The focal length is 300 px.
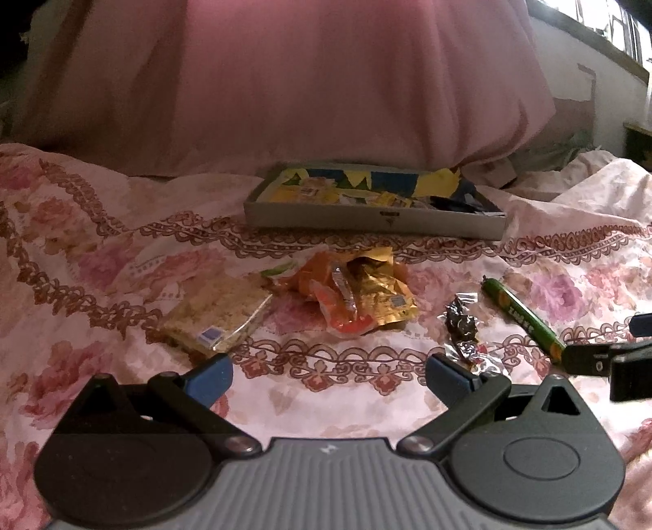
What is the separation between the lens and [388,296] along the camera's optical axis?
0.932 feet

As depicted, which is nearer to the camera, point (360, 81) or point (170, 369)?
point (170, 369)

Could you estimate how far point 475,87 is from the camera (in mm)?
465

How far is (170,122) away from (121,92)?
205 millimetres

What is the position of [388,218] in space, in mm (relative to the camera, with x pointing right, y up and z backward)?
(72, 80, -365)

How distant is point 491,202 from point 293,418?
40.9 cm

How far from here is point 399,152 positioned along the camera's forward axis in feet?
1.926

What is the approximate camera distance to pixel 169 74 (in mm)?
522

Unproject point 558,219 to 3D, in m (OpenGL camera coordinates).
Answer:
(0.345, 0.096, -0.354)

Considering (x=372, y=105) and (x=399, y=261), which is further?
(x=372, y=105)

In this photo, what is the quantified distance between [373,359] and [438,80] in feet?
1.774

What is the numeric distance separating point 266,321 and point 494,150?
1.949 ft

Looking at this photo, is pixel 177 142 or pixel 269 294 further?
pixel 177 142

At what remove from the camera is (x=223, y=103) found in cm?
58.1

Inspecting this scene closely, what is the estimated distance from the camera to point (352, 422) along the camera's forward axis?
7.18 inches

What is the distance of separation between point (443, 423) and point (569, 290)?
33.0 cm

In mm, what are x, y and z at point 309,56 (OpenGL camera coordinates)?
(-47, 509, -539)

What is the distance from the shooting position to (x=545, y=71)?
20.73 inches

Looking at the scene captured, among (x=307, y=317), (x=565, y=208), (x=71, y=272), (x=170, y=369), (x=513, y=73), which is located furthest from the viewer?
(x=513, y=73)

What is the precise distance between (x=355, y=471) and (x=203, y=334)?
0.203 metres

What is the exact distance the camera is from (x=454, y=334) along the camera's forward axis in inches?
9.93

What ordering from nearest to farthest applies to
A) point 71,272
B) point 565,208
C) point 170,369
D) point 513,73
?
point 170,369 → point 71,272 → point 565,208 → point 513,73

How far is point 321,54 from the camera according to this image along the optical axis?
537mm
